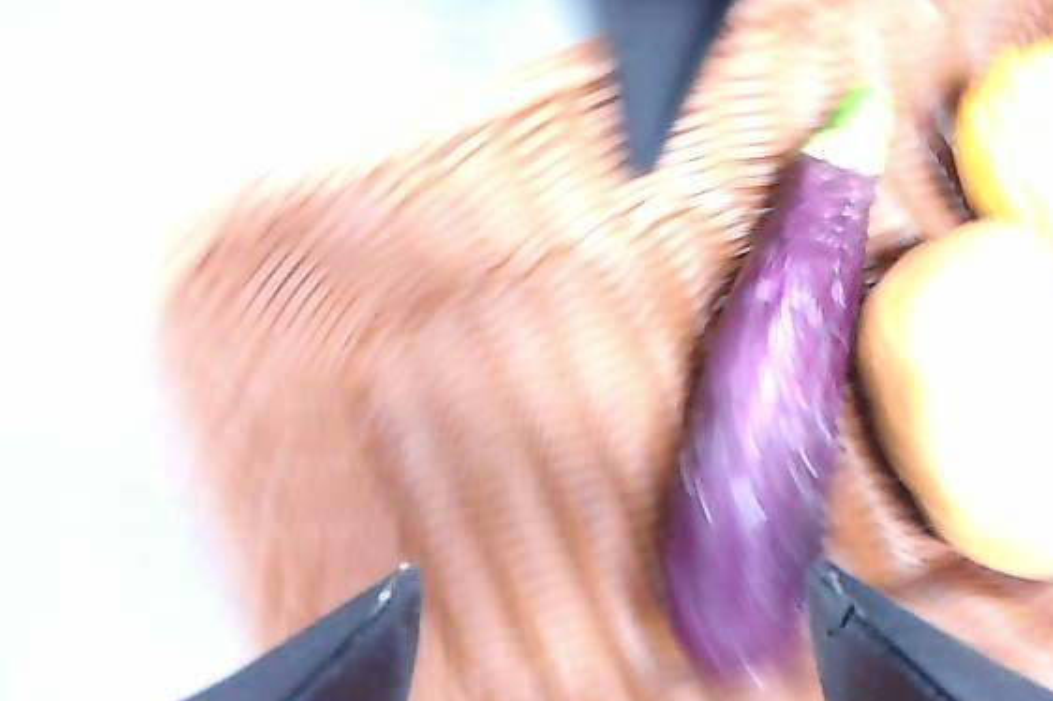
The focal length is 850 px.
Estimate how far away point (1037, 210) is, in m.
0.223
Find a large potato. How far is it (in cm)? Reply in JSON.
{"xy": [1001, 418], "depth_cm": 20.1}
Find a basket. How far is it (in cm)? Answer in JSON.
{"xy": [467, 437], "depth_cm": 23.2}
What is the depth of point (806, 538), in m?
0.209
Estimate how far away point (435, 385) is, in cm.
23.3
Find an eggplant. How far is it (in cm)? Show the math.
Position in the image: (769, 437)
Endpoints: (700, 364), (842, 391)
Apparent size = √((842 − 700)² + (391 − 364)²) = 145 px
Physical size ≈ 3.7 cm
Distance = focal length × physical size / apparent size = 850 × 3.7 / 145 = 21.7 cm
